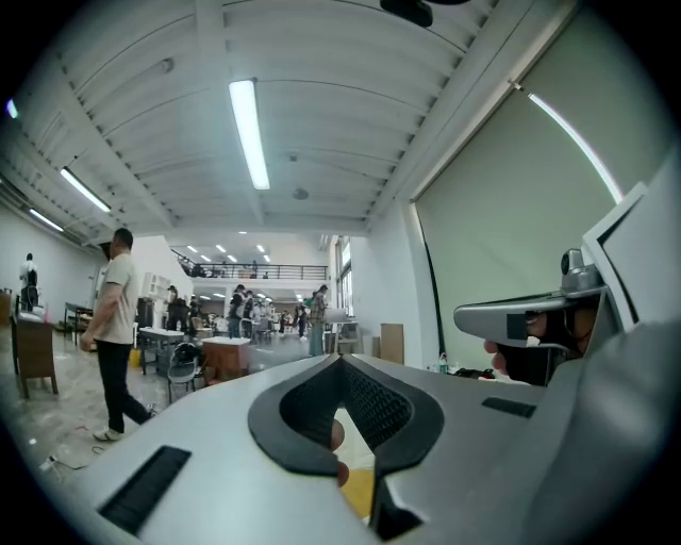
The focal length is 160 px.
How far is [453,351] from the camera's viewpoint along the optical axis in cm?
133.0

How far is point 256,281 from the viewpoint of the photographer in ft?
15.625

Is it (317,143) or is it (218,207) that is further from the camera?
(218,207)

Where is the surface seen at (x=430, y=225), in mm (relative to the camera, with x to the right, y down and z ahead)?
(1064, -570, 1688)

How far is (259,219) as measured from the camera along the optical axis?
2.384 m

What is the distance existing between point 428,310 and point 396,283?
567 millimetres

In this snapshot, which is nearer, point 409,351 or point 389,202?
point 409,351

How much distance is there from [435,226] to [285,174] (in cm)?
192.3

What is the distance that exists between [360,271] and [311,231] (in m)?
1.410

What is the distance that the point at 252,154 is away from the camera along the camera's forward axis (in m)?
1.142

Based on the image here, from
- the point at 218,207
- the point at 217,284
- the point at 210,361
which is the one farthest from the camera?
the point at 217,284

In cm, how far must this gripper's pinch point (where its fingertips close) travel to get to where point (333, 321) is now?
254.5

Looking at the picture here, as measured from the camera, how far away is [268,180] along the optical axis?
4.877 feet

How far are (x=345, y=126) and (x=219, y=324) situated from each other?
476.7cm

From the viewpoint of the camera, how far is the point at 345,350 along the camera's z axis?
3.182 metres

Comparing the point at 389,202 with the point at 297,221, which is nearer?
the point at 389,202

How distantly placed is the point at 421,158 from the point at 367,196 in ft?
3.373

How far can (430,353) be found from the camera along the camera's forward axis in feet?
4.786

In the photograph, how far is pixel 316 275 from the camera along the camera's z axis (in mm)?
5338

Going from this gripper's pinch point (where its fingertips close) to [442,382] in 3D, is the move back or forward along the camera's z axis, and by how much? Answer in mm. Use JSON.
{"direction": "back", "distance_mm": 49}

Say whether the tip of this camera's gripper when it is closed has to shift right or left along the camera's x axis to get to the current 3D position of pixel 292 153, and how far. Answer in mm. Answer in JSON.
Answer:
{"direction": "left", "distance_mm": 539}

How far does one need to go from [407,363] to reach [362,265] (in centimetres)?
210.2

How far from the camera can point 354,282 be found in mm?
3857

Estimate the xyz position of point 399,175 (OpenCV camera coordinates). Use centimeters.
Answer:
(74.8, -122.6, 174.0)

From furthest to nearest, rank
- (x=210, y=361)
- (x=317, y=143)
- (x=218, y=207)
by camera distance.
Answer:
(x=218, y=207) > (x=210, y=361) > (x=317, y=143)

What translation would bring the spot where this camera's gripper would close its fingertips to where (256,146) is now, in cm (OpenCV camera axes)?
(-70.8, -114.3, 96.0)

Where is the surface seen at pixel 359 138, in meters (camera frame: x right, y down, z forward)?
(0.212, -1.434, 1.404)
